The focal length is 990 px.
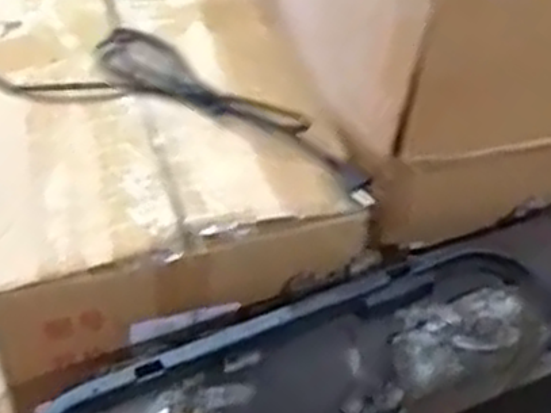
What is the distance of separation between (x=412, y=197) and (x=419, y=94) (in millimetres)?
131

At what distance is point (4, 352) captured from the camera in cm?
86.4

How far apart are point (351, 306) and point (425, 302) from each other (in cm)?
7.8

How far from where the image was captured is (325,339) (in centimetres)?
86.2

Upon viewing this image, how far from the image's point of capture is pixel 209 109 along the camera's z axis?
3.075 ft

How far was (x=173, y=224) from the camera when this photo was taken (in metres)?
0.844

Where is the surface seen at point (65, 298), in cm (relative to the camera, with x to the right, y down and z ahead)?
(-17.2, 7.4, 82.4)

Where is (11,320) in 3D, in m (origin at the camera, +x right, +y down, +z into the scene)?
(-0.218, 0.093, 0.832)

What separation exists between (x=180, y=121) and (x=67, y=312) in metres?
0.203

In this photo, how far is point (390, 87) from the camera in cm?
84.8

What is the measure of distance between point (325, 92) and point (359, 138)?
2.52 inches

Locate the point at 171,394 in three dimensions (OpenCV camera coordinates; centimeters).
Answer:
(-8.5, 15.3, 82.9)

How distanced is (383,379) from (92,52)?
0.416 meters

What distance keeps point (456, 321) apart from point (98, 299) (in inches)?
12.50

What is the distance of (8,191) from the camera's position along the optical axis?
33.81 inches

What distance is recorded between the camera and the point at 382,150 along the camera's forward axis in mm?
887

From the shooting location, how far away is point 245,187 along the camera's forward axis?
862 mm

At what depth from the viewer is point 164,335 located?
910mm
